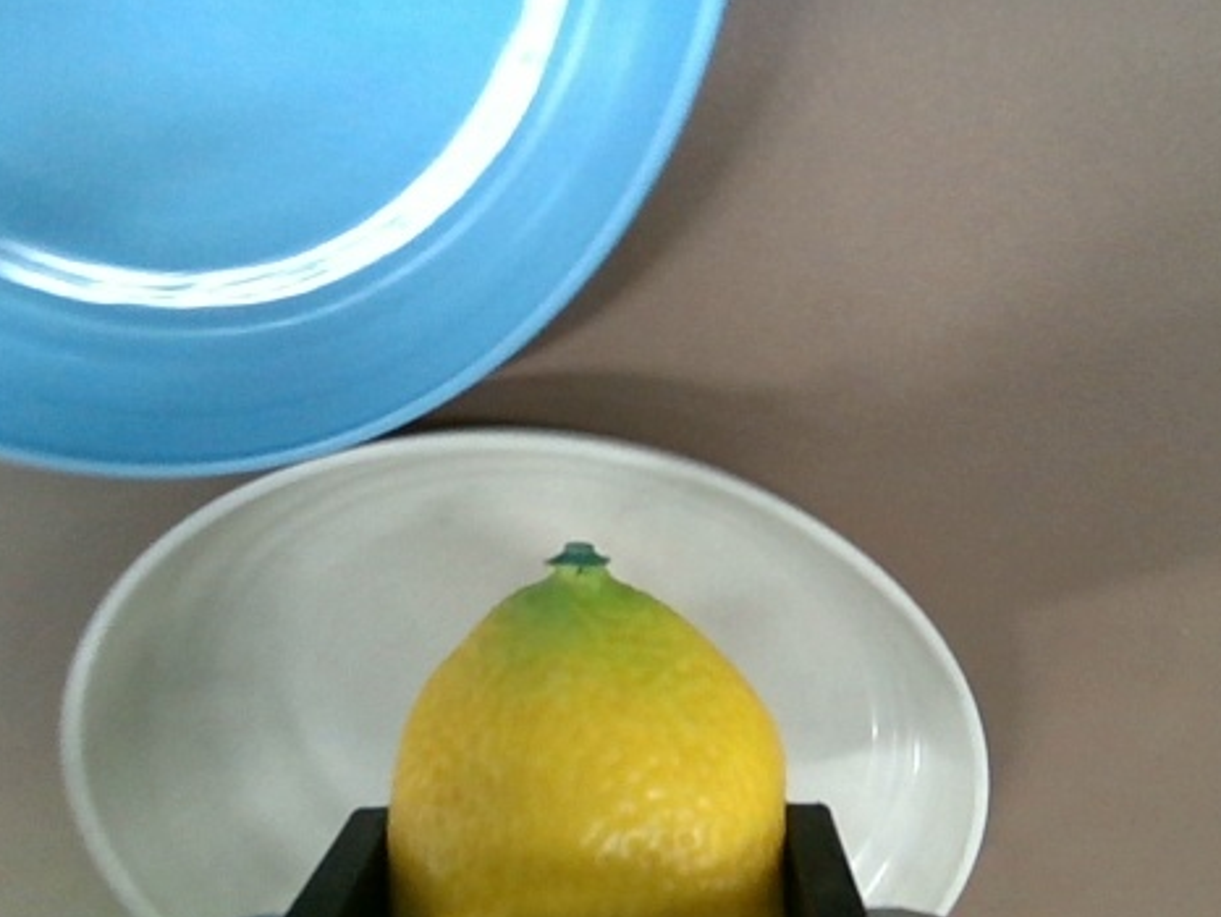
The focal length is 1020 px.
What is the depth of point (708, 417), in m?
0.200
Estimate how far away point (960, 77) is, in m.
0.168
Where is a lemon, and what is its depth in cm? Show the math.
Location: (590, 766)
Edge pixels: (391, 821), (782, 821)
Apparent span = 782 - 391 = 391 px
Real span ~ 5.4 cm
Distance = focal length * real span / apparent span = 1020 * 5.4 / 391 = 14.1 cm
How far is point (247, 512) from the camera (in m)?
0.186
